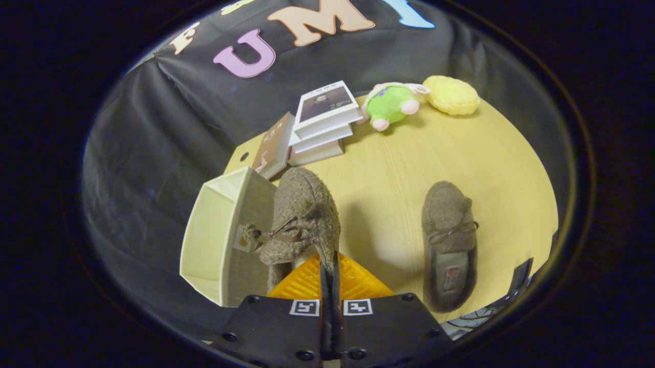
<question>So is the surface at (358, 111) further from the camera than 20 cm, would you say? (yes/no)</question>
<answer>Yes.</answer>
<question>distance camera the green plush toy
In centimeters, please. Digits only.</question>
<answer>33.3</answer>
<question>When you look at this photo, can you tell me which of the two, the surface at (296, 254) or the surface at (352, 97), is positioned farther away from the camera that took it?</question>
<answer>surface at (352, 97)</answer>
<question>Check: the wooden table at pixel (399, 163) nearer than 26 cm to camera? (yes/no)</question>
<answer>No.</answer>
